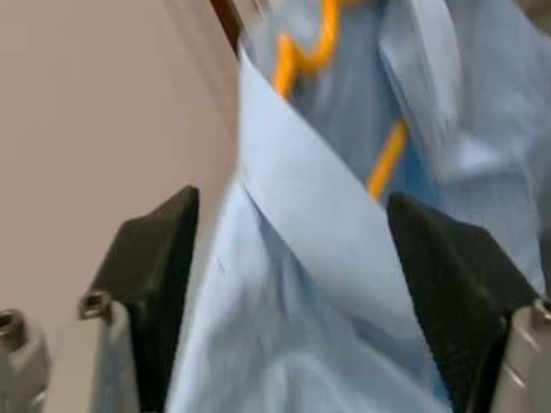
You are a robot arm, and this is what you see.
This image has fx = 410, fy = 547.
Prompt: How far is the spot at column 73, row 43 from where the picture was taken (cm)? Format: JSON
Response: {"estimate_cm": 71.5}

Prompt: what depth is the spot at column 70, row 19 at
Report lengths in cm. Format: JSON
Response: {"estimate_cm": 72.1}

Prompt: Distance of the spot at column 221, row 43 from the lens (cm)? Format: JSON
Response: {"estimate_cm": 110.4}

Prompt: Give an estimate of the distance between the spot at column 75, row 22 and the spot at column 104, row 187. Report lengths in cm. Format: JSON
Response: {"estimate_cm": 22.9}

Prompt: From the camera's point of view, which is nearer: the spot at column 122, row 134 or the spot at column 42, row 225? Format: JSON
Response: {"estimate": "spot at column 42, row 225"}

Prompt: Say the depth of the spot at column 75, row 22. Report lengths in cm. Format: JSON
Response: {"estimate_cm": 72.7}

